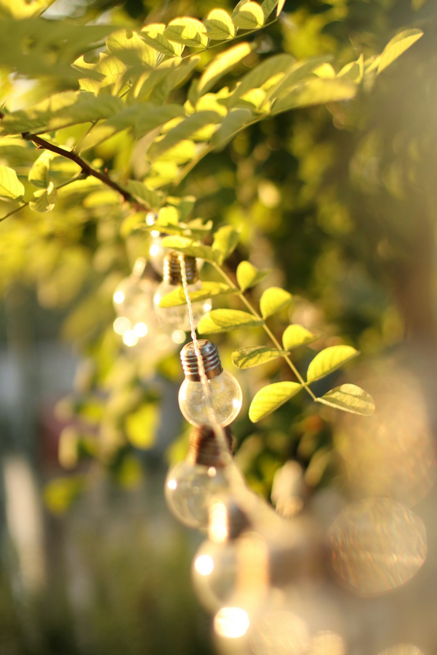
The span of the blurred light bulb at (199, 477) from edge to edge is 37 mm.
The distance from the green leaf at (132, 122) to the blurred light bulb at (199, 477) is 251 mm.
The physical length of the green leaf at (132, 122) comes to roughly 40 mm.
